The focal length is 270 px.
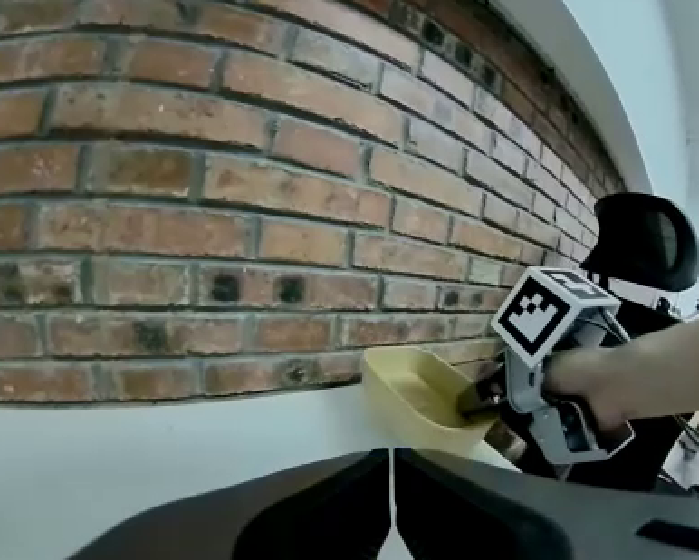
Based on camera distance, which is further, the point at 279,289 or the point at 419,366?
the point at 419,366

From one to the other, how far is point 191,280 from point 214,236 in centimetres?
5.4

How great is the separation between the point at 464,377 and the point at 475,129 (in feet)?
1.320

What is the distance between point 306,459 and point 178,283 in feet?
0.769

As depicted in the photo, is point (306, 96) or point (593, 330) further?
point (306, 96)

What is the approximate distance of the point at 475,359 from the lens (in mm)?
559

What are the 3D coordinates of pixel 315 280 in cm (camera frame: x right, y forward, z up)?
(-4.3, 35.4, 0.0)

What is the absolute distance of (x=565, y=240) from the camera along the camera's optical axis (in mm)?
639

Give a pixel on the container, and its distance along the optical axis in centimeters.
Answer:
(415, 386), 34.8 centimeters

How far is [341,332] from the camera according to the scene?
387 millimetres

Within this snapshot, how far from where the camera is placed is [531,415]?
190 millimetres

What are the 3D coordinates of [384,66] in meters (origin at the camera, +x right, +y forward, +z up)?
(0.039, 0.325, 0.288)

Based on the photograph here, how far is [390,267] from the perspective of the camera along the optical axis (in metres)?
0.399

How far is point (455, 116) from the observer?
1.281ft

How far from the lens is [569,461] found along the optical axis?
145 mm

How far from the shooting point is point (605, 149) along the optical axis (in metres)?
0.653

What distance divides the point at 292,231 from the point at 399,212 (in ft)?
0.506
